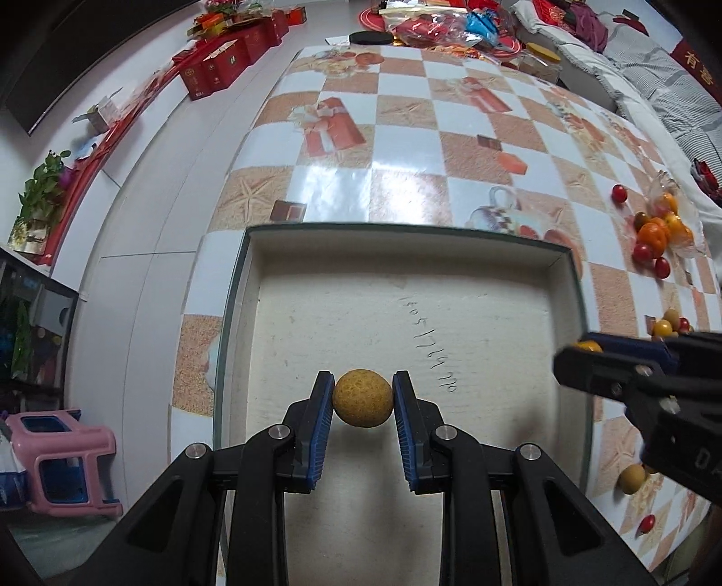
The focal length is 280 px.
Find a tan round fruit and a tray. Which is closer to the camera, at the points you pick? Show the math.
Tan round fruit: pixel (362, 393), depth: about 10.4 cm
Tray: pixel (472, 312), depth: about 16.4 cm
Depths: 10.4 < 16.4
Closer: tan round fruit
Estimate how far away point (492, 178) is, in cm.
20.3
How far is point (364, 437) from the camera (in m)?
0.143
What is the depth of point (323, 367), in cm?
15.6
